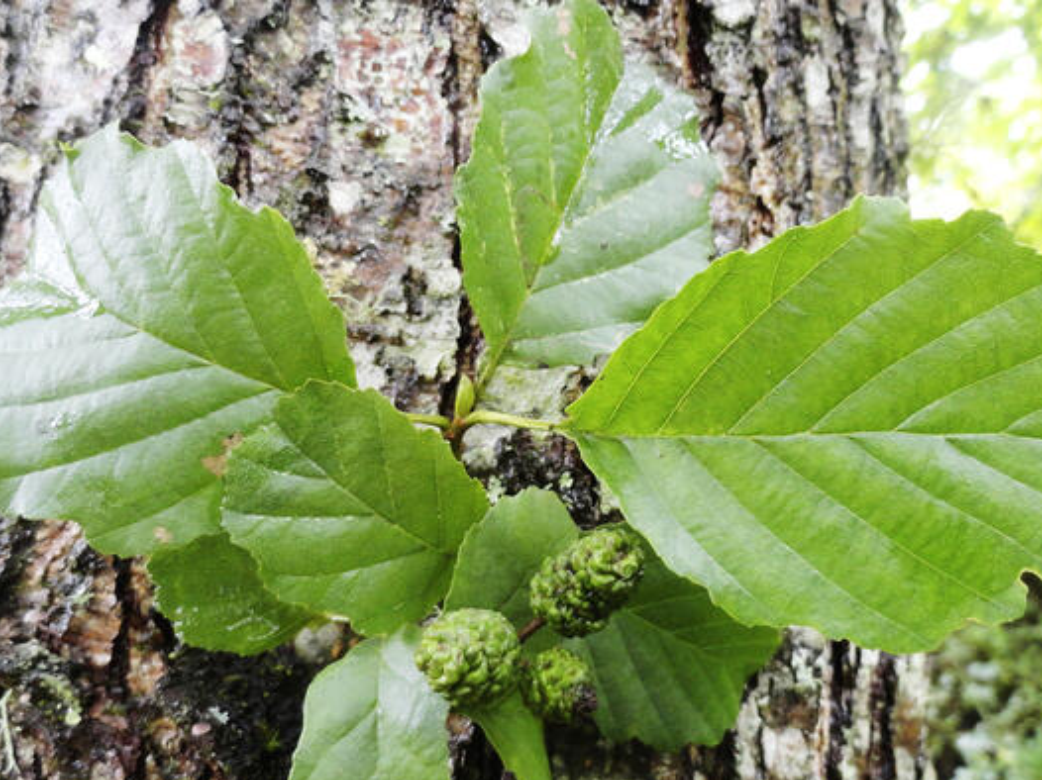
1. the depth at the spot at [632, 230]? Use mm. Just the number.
163
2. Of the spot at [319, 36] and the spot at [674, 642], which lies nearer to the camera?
spot at [674, 642]
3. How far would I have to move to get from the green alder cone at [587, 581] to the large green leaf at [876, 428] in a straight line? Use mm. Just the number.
47
